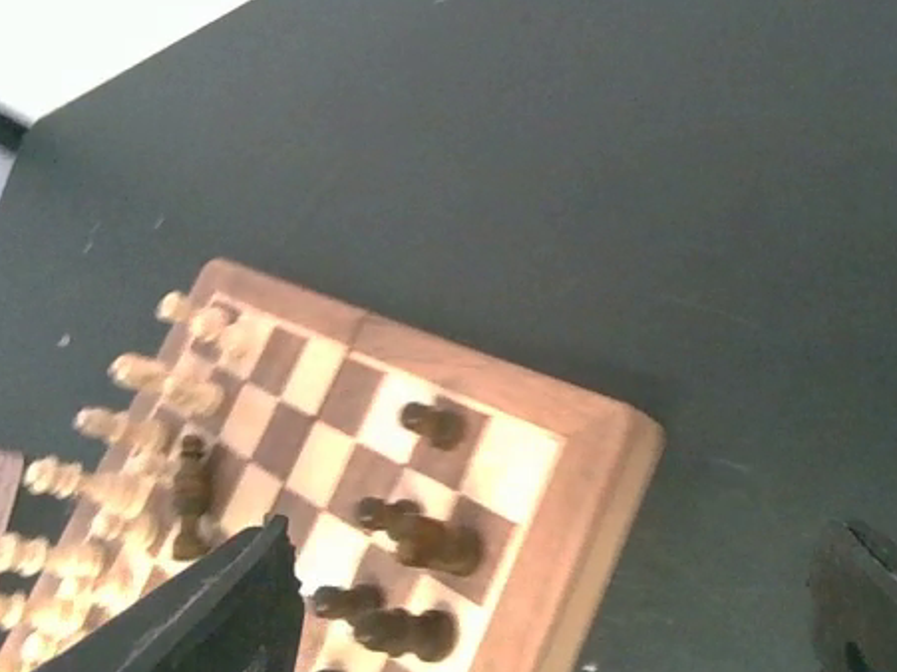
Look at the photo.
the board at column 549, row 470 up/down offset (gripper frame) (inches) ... 4.0 down
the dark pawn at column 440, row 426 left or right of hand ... left
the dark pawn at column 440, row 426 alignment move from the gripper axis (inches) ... 1.5 to the left and 3.9 down
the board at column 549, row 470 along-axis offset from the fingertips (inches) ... 5.8
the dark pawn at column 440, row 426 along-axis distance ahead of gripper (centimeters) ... 16.6
